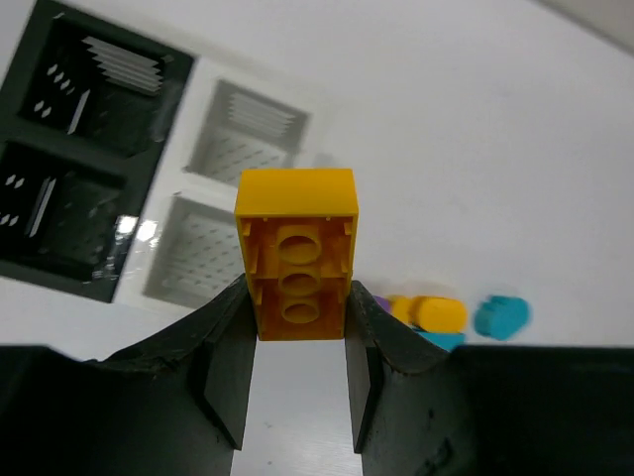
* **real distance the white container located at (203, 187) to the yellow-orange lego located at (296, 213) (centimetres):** 19.9
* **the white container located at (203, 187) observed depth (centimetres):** 28.0
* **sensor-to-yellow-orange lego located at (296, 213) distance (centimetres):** 10.0
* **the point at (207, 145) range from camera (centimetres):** 37.4
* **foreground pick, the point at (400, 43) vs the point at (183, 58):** point at (183, 58)
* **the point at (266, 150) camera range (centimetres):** 40.0
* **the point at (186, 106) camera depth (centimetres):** 28.0
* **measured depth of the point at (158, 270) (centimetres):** 28.9
